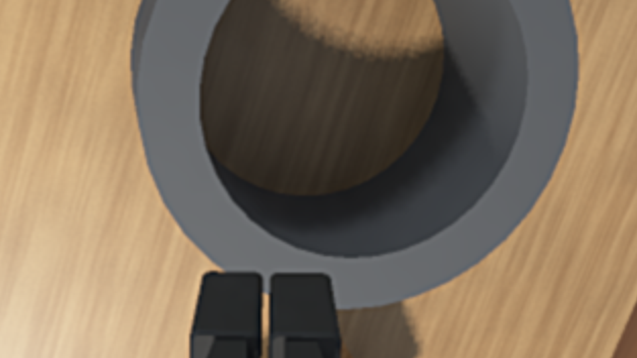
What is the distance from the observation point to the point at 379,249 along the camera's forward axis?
7.51 inches

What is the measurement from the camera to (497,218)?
192 mm

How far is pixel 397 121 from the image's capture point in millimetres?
231

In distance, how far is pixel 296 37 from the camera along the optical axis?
0.22 m

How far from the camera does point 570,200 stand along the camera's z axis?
0.25 m

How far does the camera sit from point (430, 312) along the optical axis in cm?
25.2

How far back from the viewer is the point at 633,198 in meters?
0.26

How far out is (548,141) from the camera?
0.623ft
